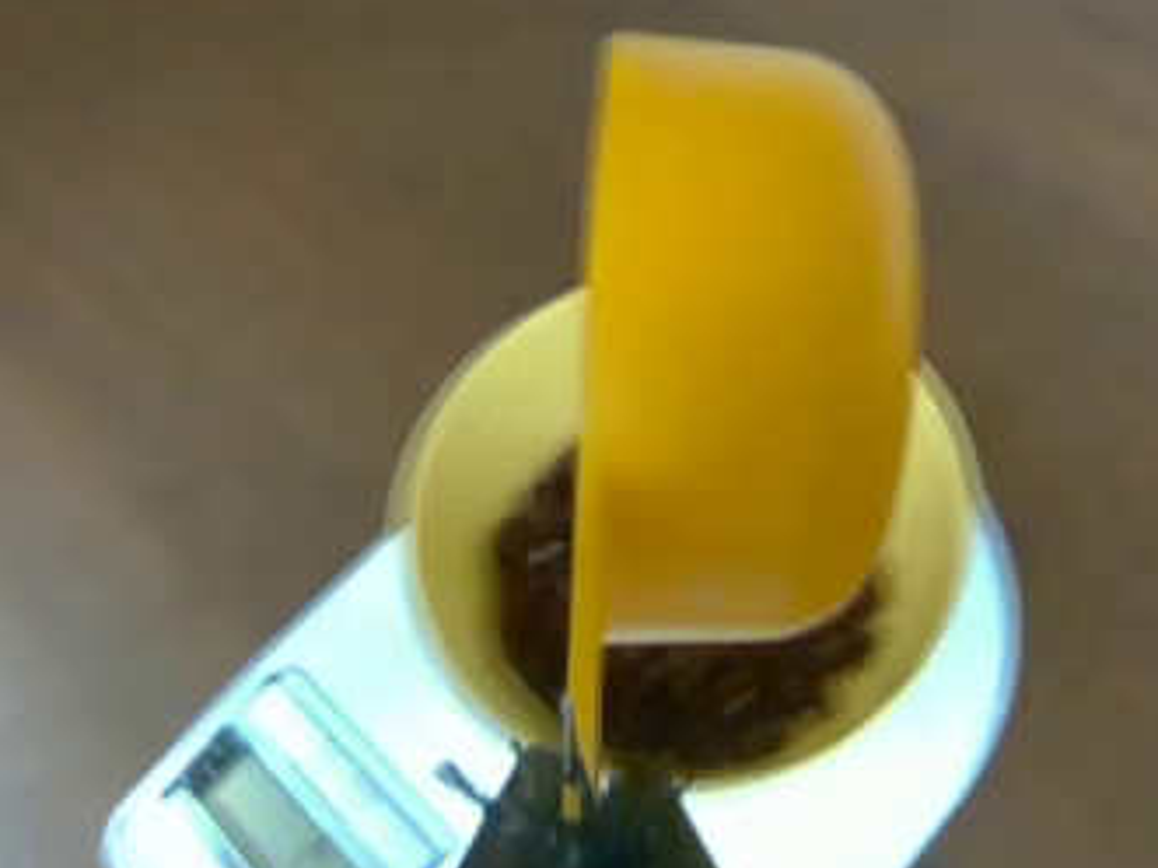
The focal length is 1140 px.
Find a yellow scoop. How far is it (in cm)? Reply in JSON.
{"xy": [746, 351], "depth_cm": 10.8}
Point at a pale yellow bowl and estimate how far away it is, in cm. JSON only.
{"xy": [498, 425], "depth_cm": 26.8}
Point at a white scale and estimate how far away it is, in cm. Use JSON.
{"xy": [288, 831], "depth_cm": 28.0}
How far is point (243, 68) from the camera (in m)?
0.450
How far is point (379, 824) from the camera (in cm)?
27.6
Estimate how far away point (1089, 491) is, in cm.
31.7
